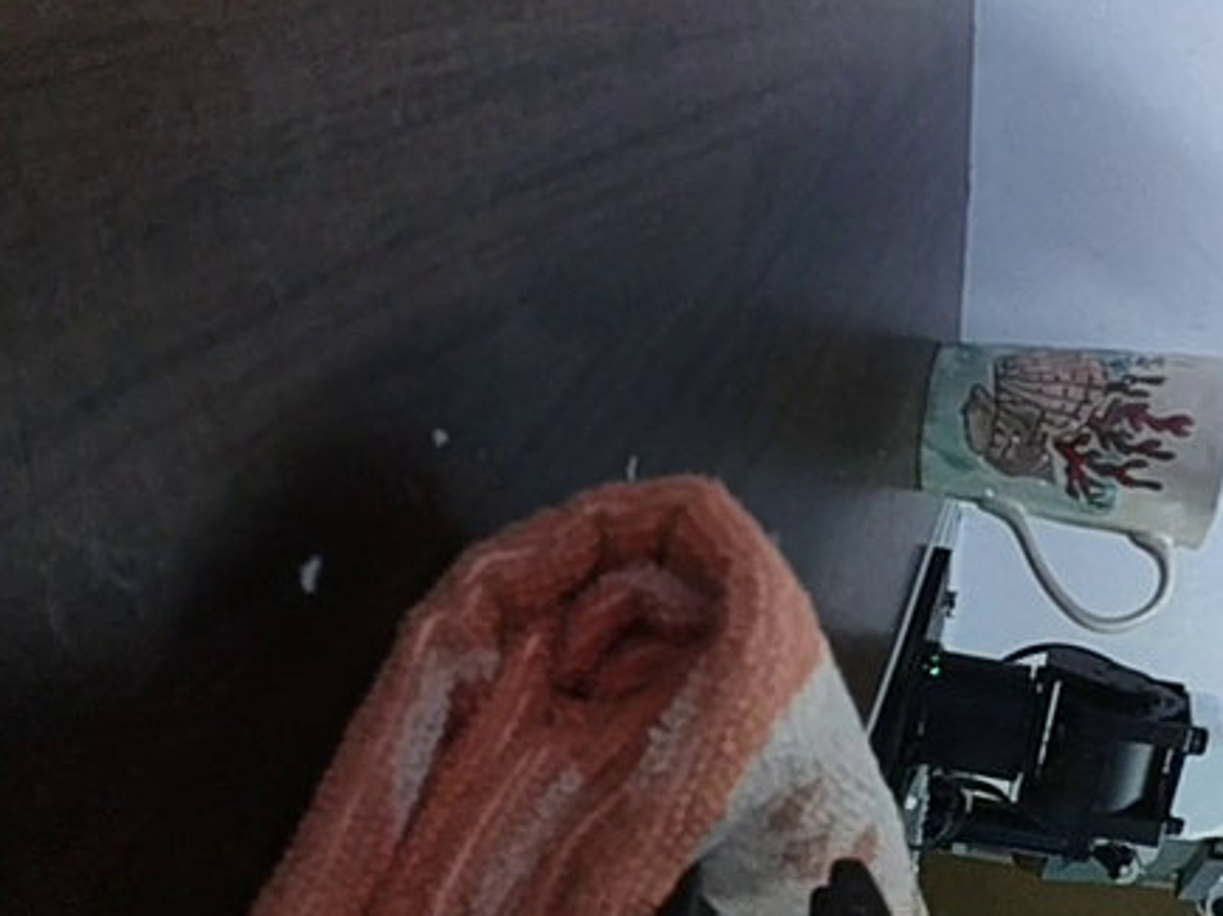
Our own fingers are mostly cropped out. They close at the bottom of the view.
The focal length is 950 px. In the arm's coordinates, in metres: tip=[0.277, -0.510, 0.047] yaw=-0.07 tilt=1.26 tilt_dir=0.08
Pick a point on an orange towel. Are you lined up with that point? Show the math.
Orange towel: pixel (612, 706)
Spot straight below the gripper: (763, 900)
Offset right in the picture ≈ -0.006 m
Offset up in the picture ≈ 0.028 m
Picture right, in the arm's axes = (cos(yaw), sin(yaw)) = (cos(-0.07), sin(-0.07)) = (0.998, -0.070)
Picture up, in the arm's axes = (-sin(yaw), cos(yaw)) = (0.070, 0.998)
Move = offset right * picture right + offset up * picture up = -0.006 * (0.998, -0.070) + 0.028 * (0.070, 0.998) = (-0.004, 0.028) m
New position = tip + move = (0.277, -0.510) + (-0.004, 0.028) = (0.273, -0.482) m
Length of the move = sqrt((-0.004)^2 + 0.028^2) = 0.028 m
Lined up (within 0.02 m)? 0.028 >= 0.02, so no
